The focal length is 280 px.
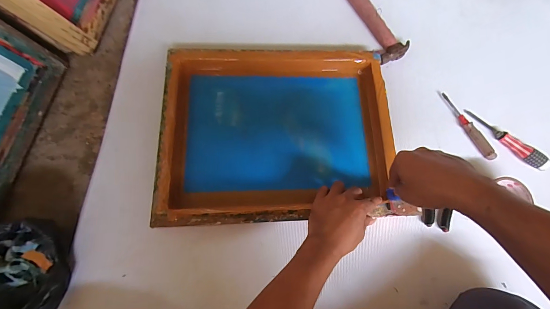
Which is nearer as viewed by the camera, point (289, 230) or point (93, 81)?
point (289, 230)

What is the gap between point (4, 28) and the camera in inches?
19.22

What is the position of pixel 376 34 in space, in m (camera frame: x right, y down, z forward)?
(0.233, -0.276, 0.628)

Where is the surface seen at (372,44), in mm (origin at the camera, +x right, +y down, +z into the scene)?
(226, -255, 631)

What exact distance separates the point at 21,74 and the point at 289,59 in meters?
0.52

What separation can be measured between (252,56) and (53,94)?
417 mm

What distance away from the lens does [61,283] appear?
0.44 meters

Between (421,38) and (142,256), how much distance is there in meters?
0.74

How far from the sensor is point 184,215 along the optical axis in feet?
1.56

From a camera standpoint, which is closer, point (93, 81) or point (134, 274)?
point (134, 274)

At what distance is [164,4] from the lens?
0.62 metres

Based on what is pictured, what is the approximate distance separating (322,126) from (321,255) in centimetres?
27.0

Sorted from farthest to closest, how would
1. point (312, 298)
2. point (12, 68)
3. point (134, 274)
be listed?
1. point (12, 68)
2. point (134, 274)
3. point (312, 298)

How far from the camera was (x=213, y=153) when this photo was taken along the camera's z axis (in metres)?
0.54

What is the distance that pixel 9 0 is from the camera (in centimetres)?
47.7

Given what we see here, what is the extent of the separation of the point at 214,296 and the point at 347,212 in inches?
10.86

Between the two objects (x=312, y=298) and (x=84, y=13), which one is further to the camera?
(x=84, y=13)

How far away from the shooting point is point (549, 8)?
69.6 cm

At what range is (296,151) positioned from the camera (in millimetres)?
561

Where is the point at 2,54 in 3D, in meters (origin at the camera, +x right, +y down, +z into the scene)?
(-0.488, -0.179, 0.508)

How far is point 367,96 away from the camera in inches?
23.22

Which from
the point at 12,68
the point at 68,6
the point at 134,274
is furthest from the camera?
the point at 68,6

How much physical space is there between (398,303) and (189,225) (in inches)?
15.59
